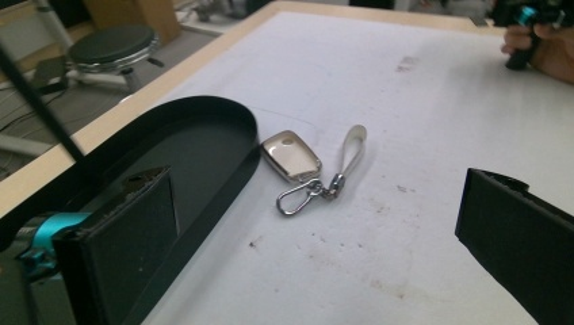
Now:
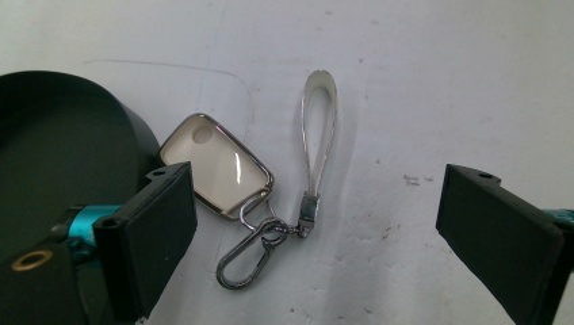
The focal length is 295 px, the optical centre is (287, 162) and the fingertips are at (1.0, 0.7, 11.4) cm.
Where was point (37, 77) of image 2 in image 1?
[212, 100]
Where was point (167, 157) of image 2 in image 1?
[266, 147]
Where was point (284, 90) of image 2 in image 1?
[338, 135]
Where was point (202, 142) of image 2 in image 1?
[286, 144]
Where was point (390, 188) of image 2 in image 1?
[388, 190]
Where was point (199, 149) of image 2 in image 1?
[284, 147]
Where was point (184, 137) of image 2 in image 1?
[277, 140]
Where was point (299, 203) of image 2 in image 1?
[333, 179]
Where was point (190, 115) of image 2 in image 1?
[284, 130]
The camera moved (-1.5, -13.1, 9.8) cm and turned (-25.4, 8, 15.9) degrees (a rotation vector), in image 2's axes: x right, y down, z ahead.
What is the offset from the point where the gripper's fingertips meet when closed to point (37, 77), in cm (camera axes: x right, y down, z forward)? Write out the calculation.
In image 1: (212, 100)
Lens distortion: small
Corrected for the turn = (212, 100) rotated by (25.4, -8, -15.9) degrees = (105, -30)
Shift in y = -30 - 77 = -107 px
Pixels from centre = -30 - 162 = -192 px
Depth = (focal length · move down - pixels from centre · move ahead) / shift = (295 · (-13.1) - (-192) · 9.8) / (-107) = (-3864.5 - (-1881.6)) / (-107) = -1982.9 / (-107) = 18.5 cm
Right of the camera ≈ -15.9 cm
Down from the camera ≈ -5.4 cm
Offset = (right, down, depth) - fingertips = (-15.9, -5.4, 18.5) - (1.0, 0.7, 11.4) = (-16.9, -6.1, 7.1) cm
Between the fingers? no
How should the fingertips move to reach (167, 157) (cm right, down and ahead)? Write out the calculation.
In image 1: (266, 147)
Lens distortion: small
Corrected for the turn = (266, 147) rotated by (25.4, -8, -15.9) degrees = (194, 17)
Shift in y = 17 - 157 = -140 px
Pixels from centre = 17 - 162 = -145 px
Depth = (focal length · move down - pixels from centre · move ahead) / shift = (295 · (-13.1) - (-145) · 9.8) / (-140) = (-3864.5 - (-1421)) / (-140) = -2443.5 / (-140) = 17.5 cm
Right of the camera = (x - centre x) · depth / focal length = (167 - 287) · 17.5 / 295 = -7.1 cm
Down from the camera = (y - centre y) · depth / focal length = (157 - 162) · 17.5 / 295 = -0.3 cm
Offset = (right, down, depth) - fingertips = (-7.1, -0.3, 17.5) - (1.0, 0.7, 11.4) = (-8.1, -1.0, 6.1) cm
Between the fingers? no
